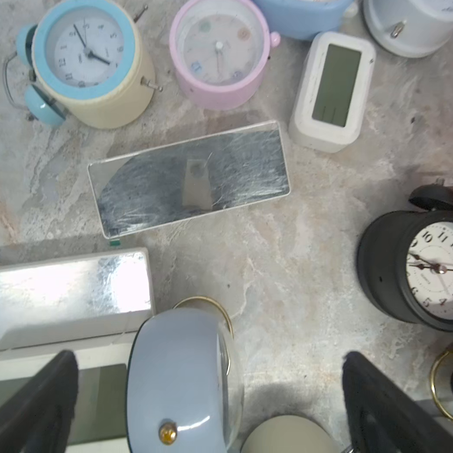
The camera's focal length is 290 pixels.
If this photo were printed on clear film and viewed from the front, would the small white clock at (330,105) be on the left or right of the black twin-bell alarm clock at (431,264)?
left
Seen from the camera, does reaching the black twin-bell alarm clock at (431,264) from its left put the hand between the small white clock at (330,105) and the black twin-bell alarm clock at (431,264)?
yes
